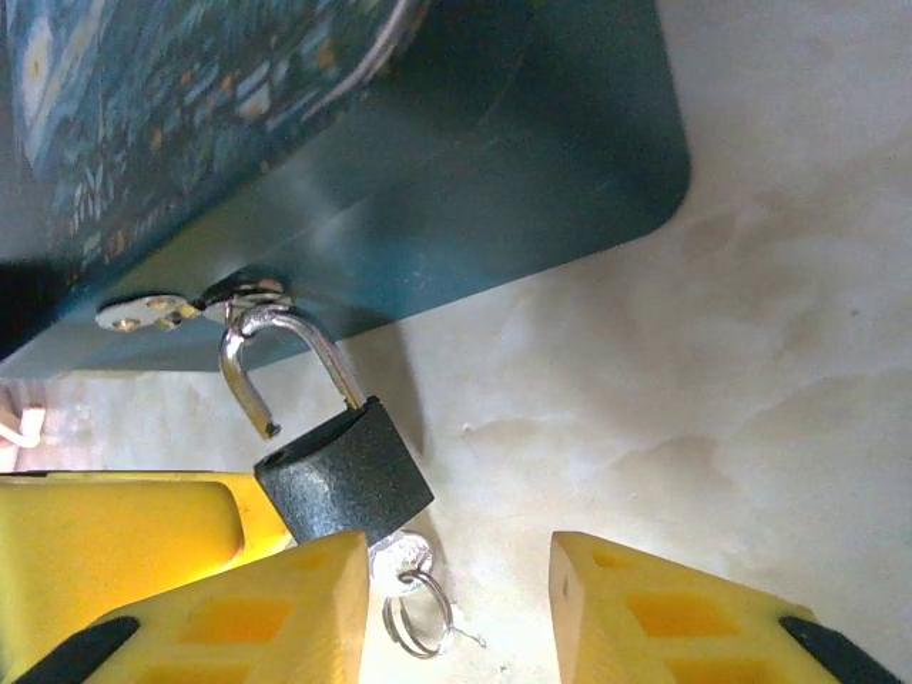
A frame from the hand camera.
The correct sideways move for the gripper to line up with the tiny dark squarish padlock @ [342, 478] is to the left.
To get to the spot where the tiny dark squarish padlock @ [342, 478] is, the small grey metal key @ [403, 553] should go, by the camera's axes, 0.4 in to the left, 1.0 in up and 0.9 in back.
